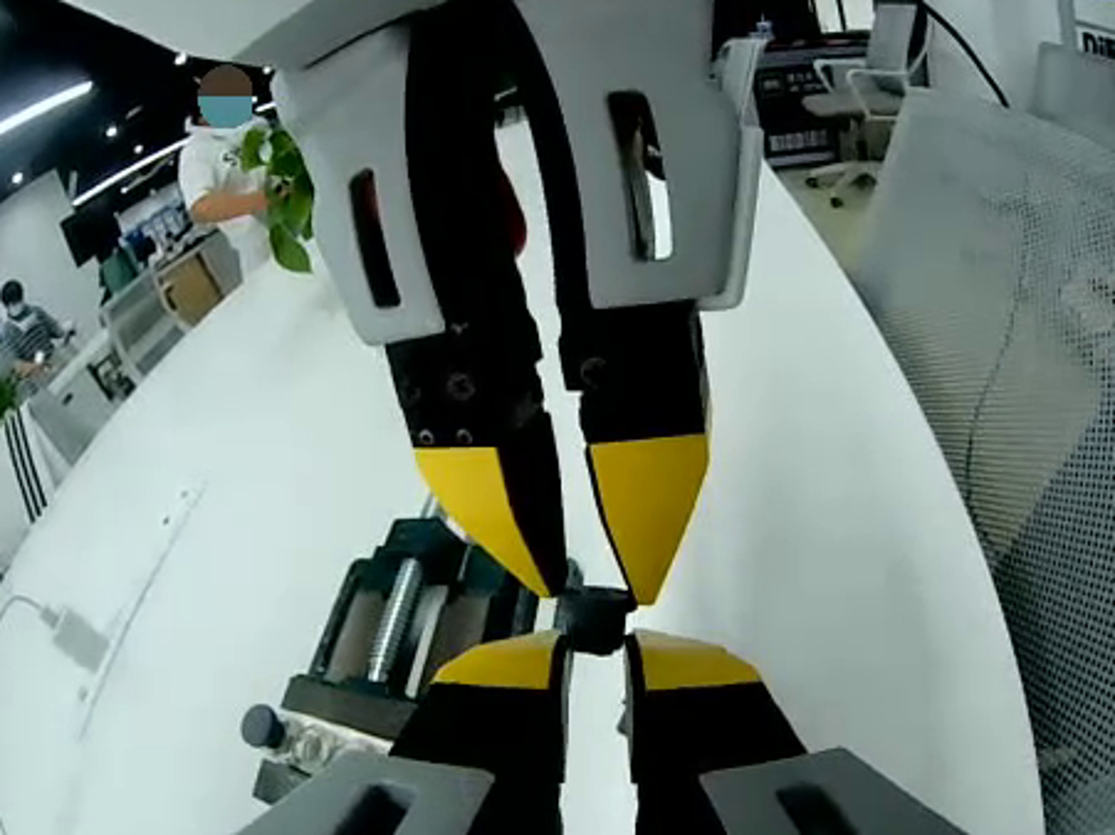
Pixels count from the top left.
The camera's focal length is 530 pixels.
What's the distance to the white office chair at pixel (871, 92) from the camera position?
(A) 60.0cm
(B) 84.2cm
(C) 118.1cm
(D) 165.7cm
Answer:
(D) 165.7cm
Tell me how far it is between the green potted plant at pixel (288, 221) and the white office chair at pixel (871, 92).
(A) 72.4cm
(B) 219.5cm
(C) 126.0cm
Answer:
(B) 219.5cm
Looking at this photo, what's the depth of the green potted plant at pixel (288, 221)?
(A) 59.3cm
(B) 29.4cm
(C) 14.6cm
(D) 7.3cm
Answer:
(A) 59.3cm
